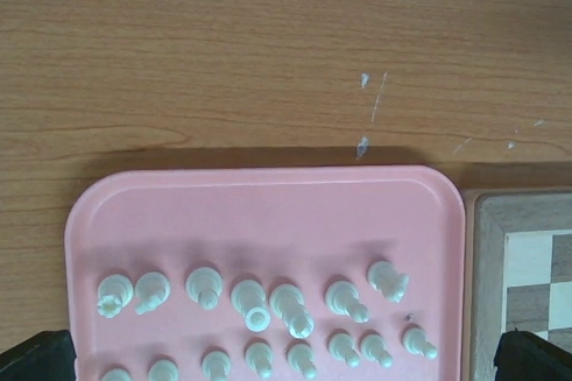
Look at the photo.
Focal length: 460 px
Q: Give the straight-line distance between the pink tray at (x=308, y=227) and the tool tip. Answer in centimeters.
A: 16.6 centimeters
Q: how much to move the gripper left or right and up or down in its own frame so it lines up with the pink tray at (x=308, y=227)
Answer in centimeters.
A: 1.3 centimeters to the right / 5.4 centimeters down
